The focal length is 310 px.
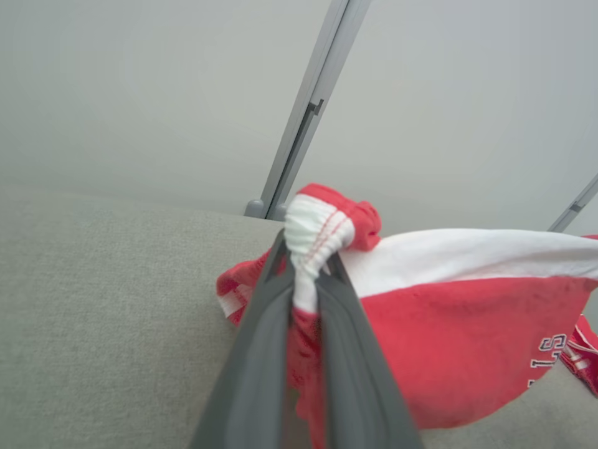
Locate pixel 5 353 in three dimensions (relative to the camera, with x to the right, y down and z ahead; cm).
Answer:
(-18.1, 8.0, 18.7)

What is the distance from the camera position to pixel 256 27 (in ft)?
1.680

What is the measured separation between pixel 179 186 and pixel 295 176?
254 millimetres

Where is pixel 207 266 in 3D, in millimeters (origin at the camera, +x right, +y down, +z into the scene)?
(-92, 42, 310)

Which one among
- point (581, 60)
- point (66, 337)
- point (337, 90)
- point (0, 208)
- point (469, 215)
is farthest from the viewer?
point (469, 215)

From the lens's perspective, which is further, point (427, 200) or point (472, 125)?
point (427, 200)

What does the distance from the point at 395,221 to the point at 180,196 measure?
0.580m

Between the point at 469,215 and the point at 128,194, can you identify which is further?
the point at 469,215

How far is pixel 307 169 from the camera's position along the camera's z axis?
2.310 feet

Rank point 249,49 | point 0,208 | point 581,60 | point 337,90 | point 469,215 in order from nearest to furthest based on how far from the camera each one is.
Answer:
point 0,208 < point 249,49 < point 337,90 < point 581,60 < point 469,215

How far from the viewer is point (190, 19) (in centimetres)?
48.3

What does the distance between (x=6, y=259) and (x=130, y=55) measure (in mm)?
399

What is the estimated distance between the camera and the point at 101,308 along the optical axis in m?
0.233

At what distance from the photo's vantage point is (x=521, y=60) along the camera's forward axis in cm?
66.2

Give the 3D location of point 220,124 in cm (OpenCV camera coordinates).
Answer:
(-15.4, -19.6, 59.5)

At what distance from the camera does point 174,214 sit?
375mm

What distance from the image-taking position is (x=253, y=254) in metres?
0.350

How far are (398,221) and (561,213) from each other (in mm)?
705

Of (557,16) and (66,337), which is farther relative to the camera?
(557,16)

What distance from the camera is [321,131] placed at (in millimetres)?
657

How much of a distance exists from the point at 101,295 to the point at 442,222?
91.2 cm

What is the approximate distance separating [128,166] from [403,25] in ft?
1.974

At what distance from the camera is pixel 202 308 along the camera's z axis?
0.263 metres
